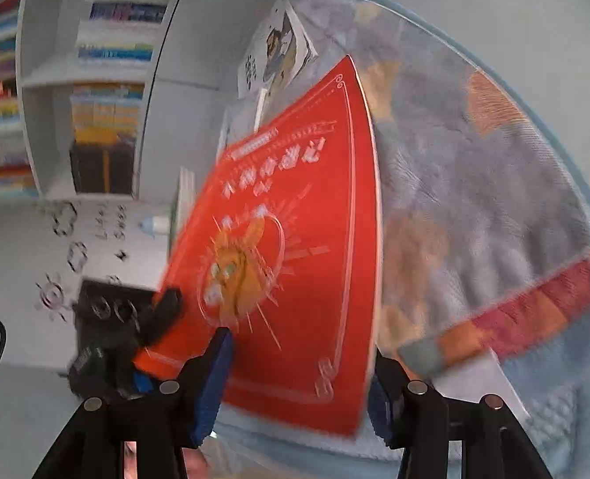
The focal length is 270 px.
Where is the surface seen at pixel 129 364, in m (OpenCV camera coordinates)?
(-0.115, 0.085, 0.149)

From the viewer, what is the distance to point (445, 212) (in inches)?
4.66

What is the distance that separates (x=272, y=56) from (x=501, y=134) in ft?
0.890

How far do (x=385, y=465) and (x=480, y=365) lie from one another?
0.327 feet

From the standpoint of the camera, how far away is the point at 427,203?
0.419ft

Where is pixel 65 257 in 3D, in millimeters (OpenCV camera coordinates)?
(-1760, 99, 1535)

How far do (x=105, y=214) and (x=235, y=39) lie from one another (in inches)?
79.33

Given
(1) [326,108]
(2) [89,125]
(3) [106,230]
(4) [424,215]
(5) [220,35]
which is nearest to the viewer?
(4) [424,215]

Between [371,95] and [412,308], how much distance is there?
0.427ft

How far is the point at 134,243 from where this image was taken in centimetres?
189.1

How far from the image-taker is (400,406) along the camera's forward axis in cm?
6.6

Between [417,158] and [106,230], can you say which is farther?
[106,230]

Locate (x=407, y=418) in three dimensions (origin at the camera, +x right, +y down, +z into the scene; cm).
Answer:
(3.4, 5.3, 6.3)

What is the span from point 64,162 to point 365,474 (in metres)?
1.046

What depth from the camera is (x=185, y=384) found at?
0.074 metres

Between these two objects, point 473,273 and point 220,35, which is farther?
point 220,35

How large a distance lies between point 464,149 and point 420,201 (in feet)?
0.123

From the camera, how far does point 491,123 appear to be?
92 mm

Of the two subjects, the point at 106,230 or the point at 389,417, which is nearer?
the point at 389,417

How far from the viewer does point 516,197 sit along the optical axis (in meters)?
0.086

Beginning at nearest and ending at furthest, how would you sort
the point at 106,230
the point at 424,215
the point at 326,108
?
the point at 424,215 → the point at 326,108 → the point at 106,230

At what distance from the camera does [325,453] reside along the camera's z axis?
0.174m

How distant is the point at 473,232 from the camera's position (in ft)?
0.345
